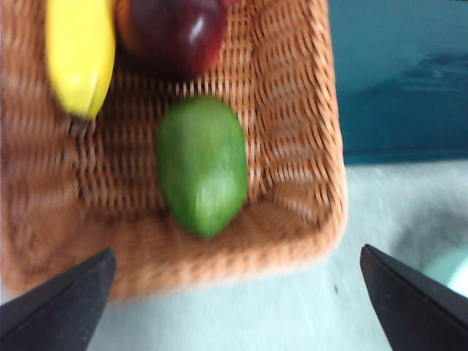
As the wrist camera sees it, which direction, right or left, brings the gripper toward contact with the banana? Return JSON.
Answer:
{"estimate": "left"}
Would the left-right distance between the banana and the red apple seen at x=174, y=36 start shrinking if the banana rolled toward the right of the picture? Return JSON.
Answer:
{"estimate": "yes"}
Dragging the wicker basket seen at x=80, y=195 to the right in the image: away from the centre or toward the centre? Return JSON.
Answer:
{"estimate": "toward the centre"}
